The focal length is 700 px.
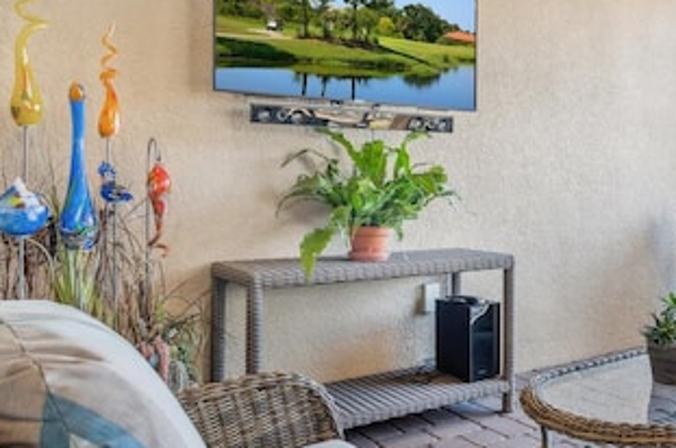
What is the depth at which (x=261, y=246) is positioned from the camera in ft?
10.5

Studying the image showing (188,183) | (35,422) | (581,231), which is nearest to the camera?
(35,422)

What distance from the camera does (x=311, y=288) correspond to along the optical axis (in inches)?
129

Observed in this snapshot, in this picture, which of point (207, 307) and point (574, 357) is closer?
point (207, 307)

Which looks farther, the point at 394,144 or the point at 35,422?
the point at 394,144

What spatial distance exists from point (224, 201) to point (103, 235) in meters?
0.54

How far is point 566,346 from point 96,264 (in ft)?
8.50

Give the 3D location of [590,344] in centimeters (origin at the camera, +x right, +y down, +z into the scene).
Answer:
(154, 74, 406)

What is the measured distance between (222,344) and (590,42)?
273cm

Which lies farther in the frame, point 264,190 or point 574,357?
point 574,357

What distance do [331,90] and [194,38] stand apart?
606 mm

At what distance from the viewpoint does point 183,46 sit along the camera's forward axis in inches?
119

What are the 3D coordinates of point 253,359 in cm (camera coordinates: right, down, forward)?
(-30, 51, 275)

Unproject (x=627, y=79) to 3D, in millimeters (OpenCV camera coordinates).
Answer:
(1846, -929, 4173)

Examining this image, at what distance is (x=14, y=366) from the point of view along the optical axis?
37.3 inches

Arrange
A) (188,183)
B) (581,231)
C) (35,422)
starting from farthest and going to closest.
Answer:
(581,231) → (188,183) → (35,422)

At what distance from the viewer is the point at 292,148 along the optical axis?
3.25m

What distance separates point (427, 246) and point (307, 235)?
0.78m

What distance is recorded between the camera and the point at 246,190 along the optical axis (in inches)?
124

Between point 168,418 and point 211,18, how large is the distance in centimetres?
234

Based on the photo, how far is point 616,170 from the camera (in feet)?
13.6

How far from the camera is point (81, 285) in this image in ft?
8.14

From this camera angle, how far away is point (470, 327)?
3.15 m
